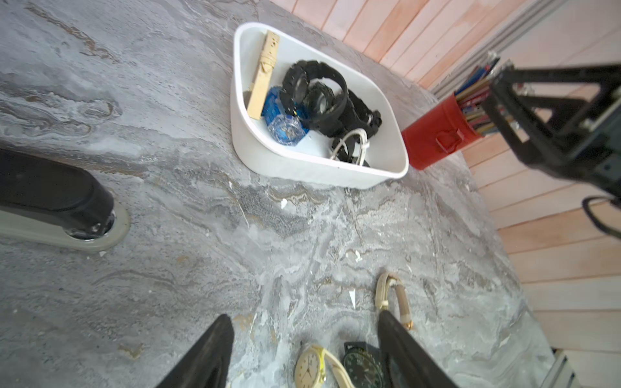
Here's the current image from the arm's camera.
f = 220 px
[request] Comparing closeness to the camera, which of these claims is a mistake: the tan-strapped watch at <389, 279> is nearer or the cream watch at <309, 373> is nearer?
[reply] the tan-strapped watch is nearer
[request] Leaving out the nearer of the cream watch at <309, 373> and the tan-strapped watch at <389, 279> to the camera, is the cream watch at <309, 373> the one left?
[reply] no
